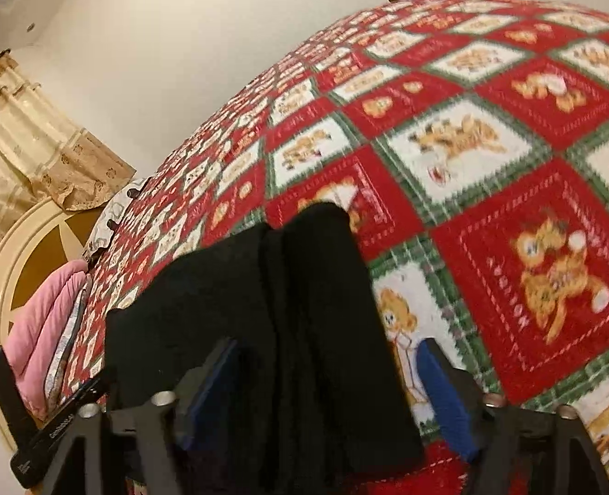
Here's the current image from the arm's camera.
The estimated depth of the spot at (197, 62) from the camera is 180.7 centimeters.
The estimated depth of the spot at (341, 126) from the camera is 24.4 centimeters.
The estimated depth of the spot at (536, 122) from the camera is 12.0 centimeters.
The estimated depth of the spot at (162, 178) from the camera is 93.5 centimeters.
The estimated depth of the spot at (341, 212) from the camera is 15.2 centimeters.
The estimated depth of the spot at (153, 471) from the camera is 4.3 centimeters.
